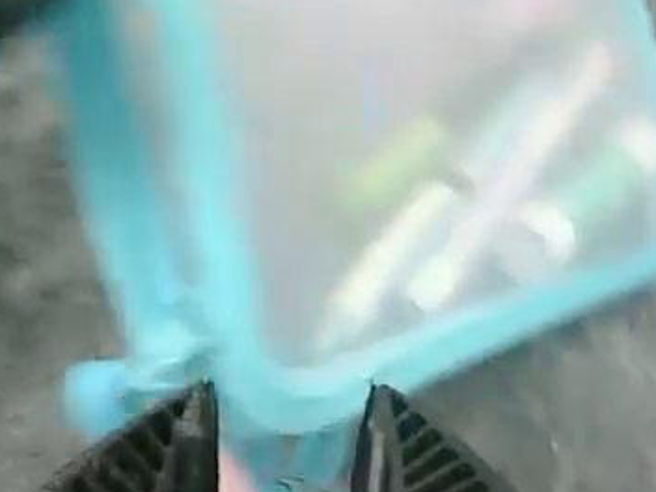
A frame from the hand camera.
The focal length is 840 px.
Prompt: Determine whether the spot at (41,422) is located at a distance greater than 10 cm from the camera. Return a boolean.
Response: true

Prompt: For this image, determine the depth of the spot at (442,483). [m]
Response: Somewhere near 0.106 m.

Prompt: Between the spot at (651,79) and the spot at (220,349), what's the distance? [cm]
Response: It comes to 19.9 cm.

